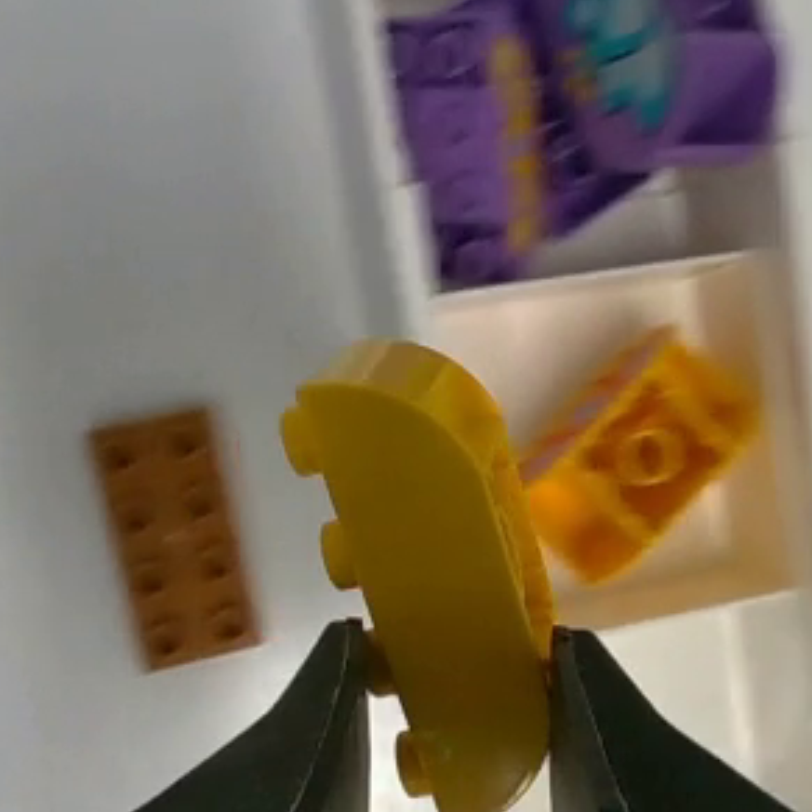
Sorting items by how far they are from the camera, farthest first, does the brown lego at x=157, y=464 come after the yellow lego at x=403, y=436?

No.

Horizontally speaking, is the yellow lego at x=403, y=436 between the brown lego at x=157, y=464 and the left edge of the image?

No.

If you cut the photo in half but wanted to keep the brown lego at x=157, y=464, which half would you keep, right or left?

Left.

